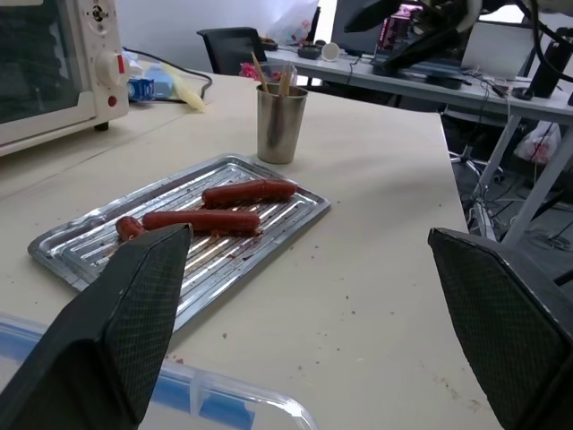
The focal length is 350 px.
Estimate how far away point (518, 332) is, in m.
0.065
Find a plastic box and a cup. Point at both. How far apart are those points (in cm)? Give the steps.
Plastic box: at (195, 399), depth ≈ 15.3 cm
Cup: at (279, 112), depth ≈ 41.1 cm
Gap in the image plane ≈ 20.4 cm
Depth gap = 41.1 − 15.3 = 25.8 cm
Total distance = √(gap in the image plane² + depth gap²) = √(20.4² + 25.8²) = 32.9 cm
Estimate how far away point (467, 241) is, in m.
0.084
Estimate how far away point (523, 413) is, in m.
0.063
